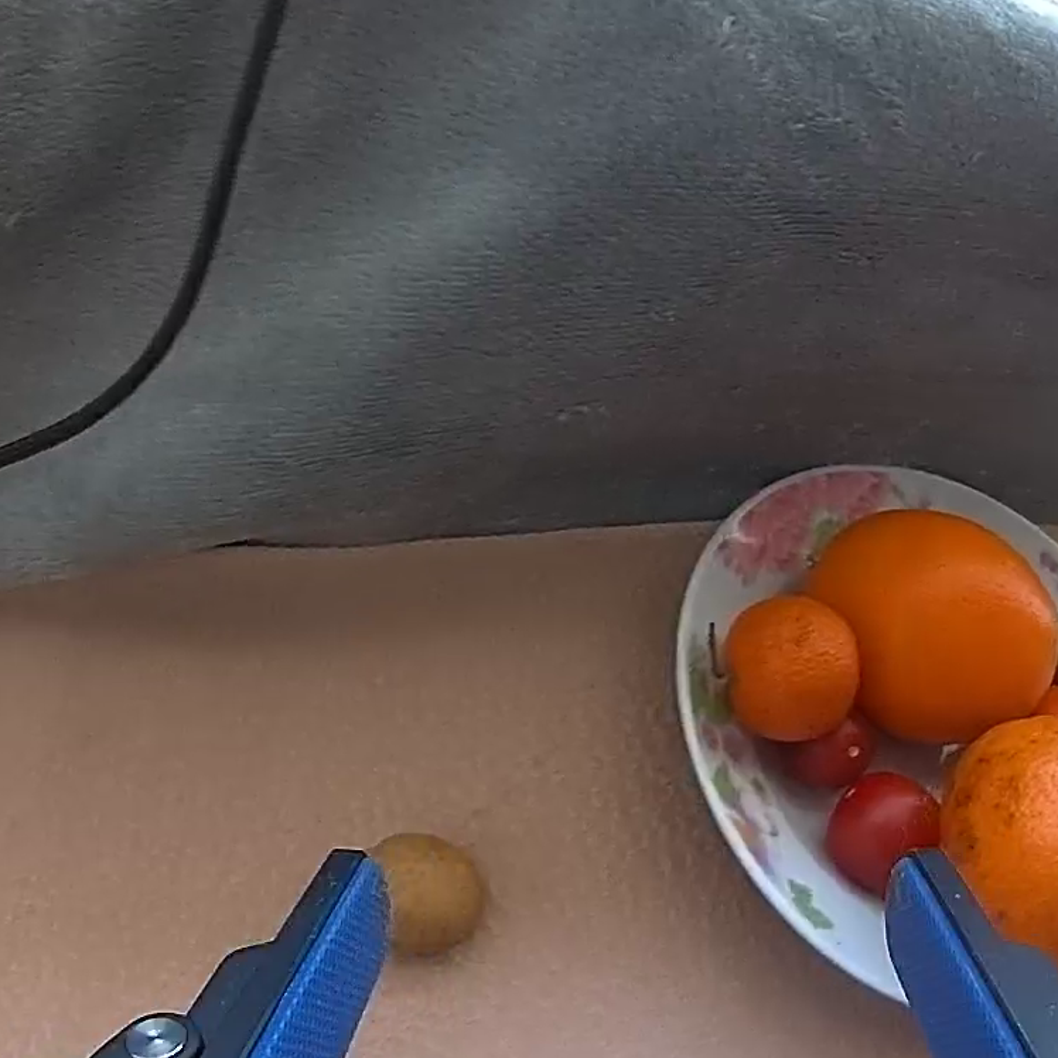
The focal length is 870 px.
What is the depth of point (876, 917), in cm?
20.9
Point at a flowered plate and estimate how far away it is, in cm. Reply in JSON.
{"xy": [761, 553], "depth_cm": 25.1}
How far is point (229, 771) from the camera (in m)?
0.20
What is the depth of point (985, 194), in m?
0.17
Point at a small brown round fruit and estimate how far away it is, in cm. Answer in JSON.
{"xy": [439, 897], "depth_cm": 17.8}
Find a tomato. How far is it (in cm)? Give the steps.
Pixel: (886, 815)
Edge pixels: (837, 866), (922, 788)
Size in pixels = √((922 − 837)² + (866 − 788)²) = 115 px
True size ≈ 3.0 cm
Distance = focal length × true size / size in pixels = 870 × 3.0 / 115 = 22.7 cm
